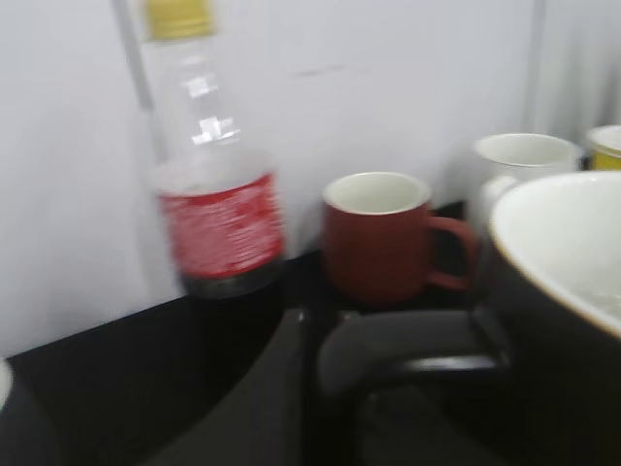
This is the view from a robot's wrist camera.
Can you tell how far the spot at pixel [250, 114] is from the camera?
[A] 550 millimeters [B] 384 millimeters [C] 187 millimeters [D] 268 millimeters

B

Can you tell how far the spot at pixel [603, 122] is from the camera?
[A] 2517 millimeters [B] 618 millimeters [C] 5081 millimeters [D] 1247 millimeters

B

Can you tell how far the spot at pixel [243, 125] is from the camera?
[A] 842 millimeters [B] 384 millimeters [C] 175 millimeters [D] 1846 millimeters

B

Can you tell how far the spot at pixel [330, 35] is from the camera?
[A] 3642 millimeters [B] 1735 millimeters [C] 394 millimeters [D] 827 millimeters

C

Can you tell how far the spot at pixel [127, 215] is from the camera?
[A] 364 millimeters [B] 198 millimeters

A

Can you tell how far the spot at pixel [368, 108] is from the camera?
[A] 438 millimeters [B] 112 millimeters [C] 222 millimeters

A

